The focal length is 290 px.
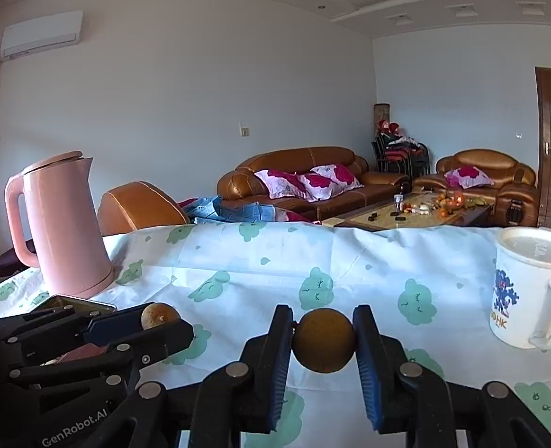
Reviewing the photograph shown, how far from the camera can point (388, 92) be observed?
4088 millimetres

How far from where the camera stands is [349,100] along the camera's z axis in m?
3.884

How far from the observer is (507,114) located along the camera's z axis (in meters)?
2.737

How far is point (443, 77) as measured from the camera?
10.875 feet

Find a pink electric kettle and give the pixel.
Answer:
(61, 225)

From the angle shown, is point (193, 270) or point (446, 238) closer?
point (446, 238)

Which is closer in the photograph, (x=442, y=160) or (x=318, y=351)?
(x=318, y=351)

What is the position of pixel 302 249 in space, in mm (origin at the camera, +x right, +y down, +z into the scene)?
(37, 34, 387)

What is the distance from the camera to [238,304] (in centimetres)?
34.0

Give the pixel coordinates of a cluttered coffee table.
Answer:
(417, 211)

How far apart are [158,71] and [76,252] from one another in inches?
100.08

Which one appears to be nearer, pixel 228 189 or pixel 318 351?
pixel 318 351

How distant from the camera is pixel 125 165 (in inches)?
90.07

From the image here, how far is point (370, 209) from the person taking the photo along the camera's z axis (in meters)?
2.576

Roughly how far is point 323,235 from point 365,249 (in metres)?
0.061

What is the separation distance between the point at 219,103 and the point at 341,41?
228.1cm

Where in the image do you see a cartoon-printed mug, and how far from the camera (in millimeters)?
(530, 287), 165 millimeters

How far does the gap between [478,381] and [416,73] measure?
183.28 inches

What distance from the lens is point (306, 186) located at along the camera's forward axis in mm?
2707

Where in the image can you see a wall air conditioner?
(42, 33)

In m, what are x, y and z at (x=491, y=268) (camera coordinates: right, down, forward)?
(0.255, 0.051, 0.274)
